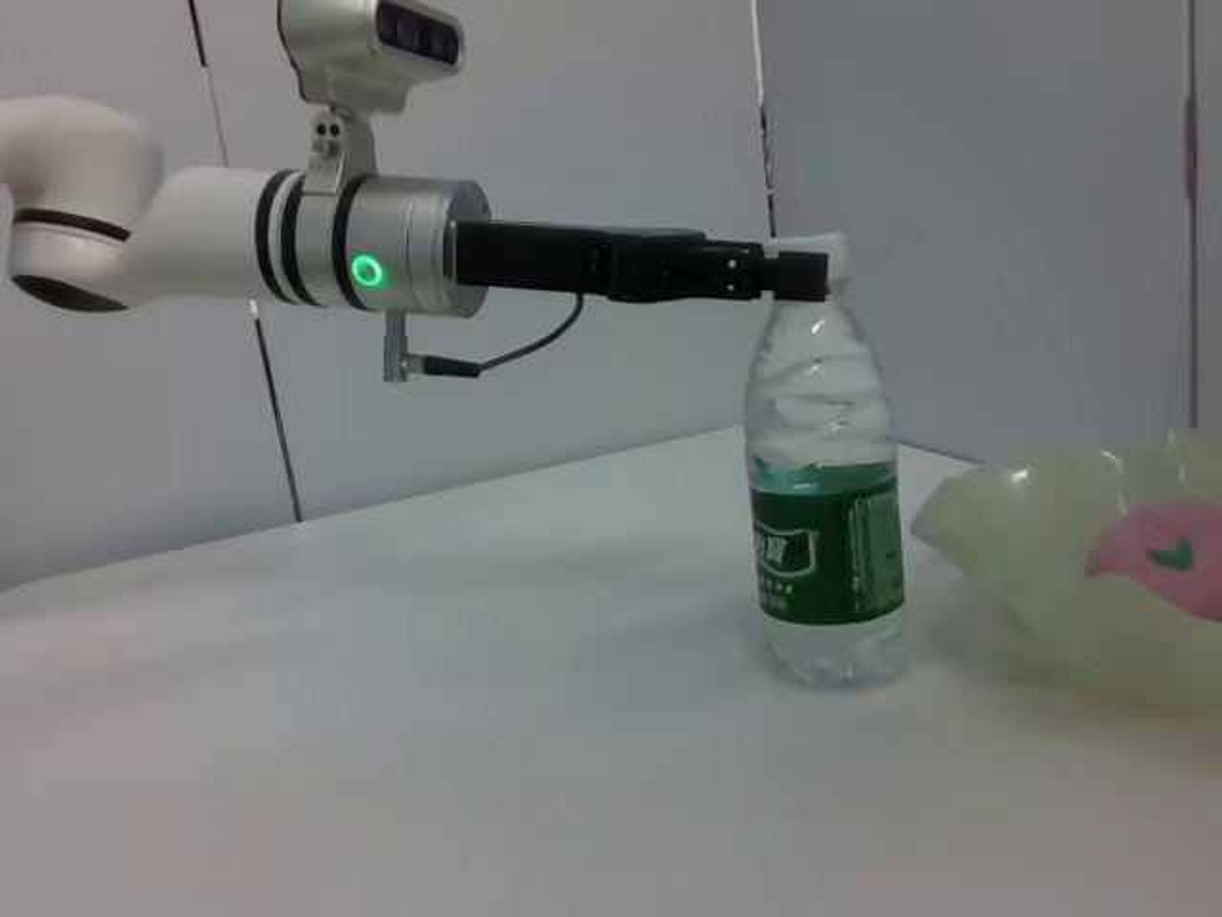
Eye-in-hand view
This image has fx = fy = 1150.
[request] The bottle length?
[reply] 175 mm
[request] Quick one: is the bottle under 30 mm wide? Yes or no?
[reply] no
[request] How far back from the lens is the bottle?
[reply] 429 mm
